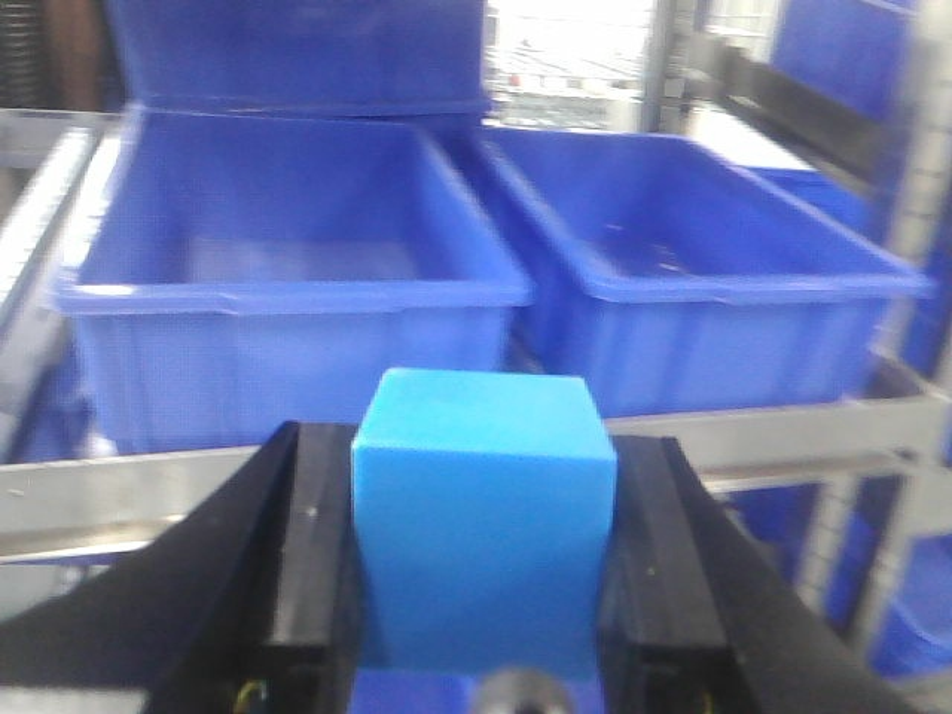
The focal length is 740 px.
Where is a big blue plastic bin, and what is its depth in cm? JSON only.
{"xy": [275, 261], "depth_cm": 97.0}
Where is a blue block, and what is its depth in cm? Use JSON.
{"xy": [484, 472], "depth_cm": 9.6}
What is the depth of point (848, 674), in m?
0.067
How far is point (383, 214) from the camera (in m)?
1.004
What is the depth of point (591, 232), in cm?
113.9
